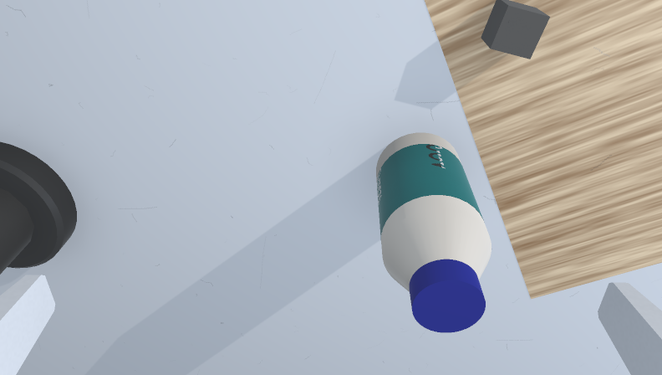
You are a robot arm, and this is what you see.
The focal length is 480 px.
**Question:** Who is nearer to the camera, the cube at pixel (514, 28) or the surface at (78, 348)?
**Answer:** cube at pixel (514, 28)

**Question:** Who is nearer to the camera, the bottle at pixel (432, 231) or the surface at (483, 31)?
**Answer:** bottle at pixel (432, 231)

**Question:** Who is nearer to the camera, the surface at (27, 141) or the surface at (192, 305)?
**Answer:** surface at (27, 141)

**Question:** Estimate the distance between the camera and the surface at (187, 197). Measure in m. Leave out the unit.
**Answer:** 0.318

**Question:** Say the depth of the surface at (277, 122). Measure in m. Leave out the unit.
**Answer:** 0.287

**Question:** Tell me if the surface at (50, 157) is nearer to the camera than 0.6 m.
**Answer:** yep

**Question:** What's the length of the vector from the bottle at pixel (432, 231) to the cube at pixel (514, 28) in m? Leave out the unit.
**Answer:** 0.106

